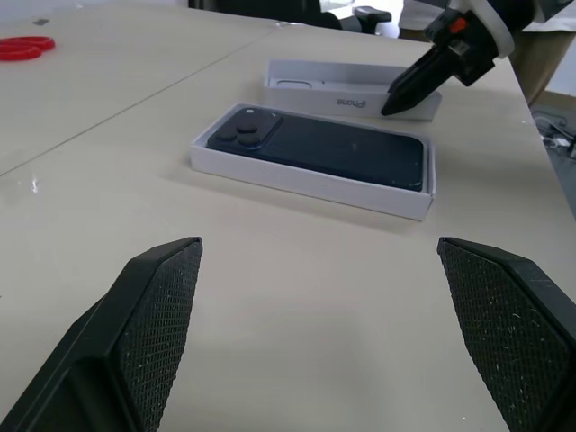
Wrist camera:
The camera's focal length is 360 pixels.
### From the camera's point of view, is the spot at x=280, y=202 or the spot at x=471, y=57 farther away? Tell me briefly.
Probably the spot at x=471, y=57.

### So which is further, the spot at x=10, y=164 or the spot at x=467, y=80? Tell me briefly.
The spot at x=467, y=80, it's more distant.

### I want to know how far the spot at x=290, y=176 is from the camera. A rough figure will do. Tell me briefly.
It's roughly 254 millimetres from the lens.

